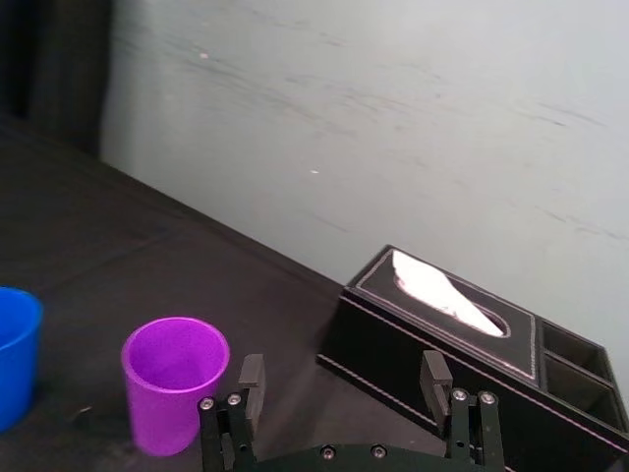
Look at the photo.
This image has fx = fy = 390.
how long the purple cup at x=176, y=381 in real life
(Unit: cm)
9.2
How much jaw opening does the purple cup at x=176, y=381 require, in cm?
5.7
Compute the norm of the vector from the purple cup at x=176, y=381 to the blue cup at x=15, y=353. (Unit: cm)
10.8
